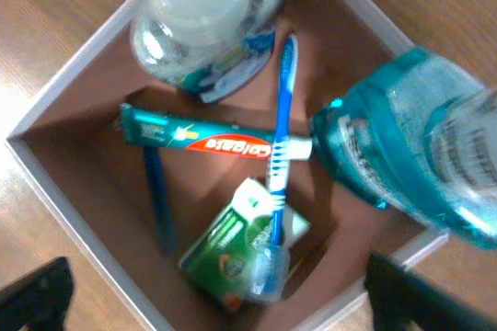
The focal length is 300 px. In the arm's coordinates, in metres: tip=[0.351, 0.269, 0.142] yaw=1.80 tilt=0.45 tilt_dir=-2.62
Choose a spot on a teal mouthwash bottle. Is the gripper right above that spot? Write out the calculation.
Teal mouthwash bottle: pixel (414, 138)
Going straight down, the gripper lands at: (232, 211)
Gap right in the image ≈ 0.067 m
Gap up in the image ≈ 0.043 m
Image right, in the arm's axes = (cos(yaw), sin(yaw)) = (cos(1.80), sin(1.80)) = (-0.227, 0.974)
Image up, in the arm's axes = (-sin(yaw), cos(yaw)) = (-0.974, -0.227)
Move = gap right * image right + gap up * image up = 0.067 * (-0.227, 0.974) + 0.043 * (-0.974, -0.227) = (-0.057, 0.055) m
Goal = tip + move = (0.351, 0.269) + (-0.057, 0.055) = (0.294, 0.324) m
Length of the move = sqrt((-0.057)^2 + 0.055^2) = 0.079 m
Lined up (within 0.02 m)? 0.079 >= 0.02, so no
